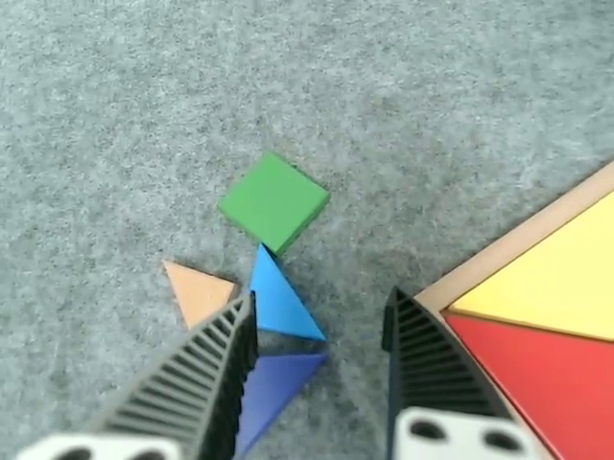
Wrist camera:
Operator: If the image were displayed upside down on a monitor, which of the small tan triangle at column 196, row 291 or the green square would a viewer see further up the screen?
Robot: The small tan triangle.
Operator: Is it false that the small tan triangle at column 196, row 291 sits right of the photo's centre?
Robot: Yes.
